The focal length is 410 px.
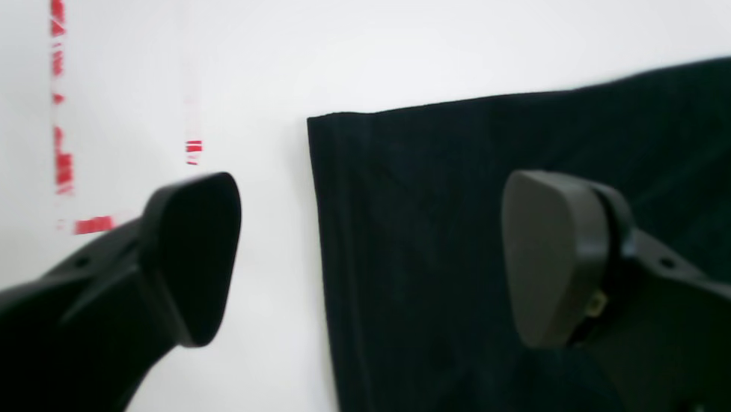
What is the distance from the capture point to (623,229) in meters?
0.069

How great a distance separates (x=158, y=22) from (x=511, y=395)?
0.282 metres

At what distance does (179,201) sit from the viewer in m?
0.082

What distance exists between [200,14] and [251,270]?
0.504 feet

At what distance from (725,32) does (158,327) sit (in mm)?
283

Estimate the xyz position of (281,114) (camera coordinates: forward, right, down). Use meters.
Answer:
(0.227, -0.045, -0.049)

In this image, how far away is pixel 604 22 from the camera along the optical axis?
0.698 feet

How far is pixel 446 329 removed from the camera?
195 mm

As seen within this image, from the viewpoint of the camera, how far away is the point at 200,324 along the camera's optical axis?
3.40 inches

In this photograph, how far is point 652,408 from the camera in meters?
0.065

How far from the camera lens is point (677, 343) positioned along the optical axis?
6.0 cm

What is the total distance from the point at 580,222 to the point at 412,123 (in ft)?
0.505

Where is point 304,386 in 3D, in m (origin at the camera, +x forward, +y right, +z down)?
(0.197, -0.030, 0.088)

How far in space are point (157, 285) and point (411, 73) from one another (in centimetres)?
18.1

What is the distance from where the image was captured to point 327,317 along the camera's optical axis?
202 millimetres

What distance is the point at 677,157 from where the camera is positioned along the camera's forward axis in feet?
0.648

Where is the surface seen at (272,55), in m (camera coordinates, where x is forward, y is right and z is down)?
(0.234, -0.052, -0.084)

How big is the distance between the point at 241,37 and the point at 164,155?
8.0 cm
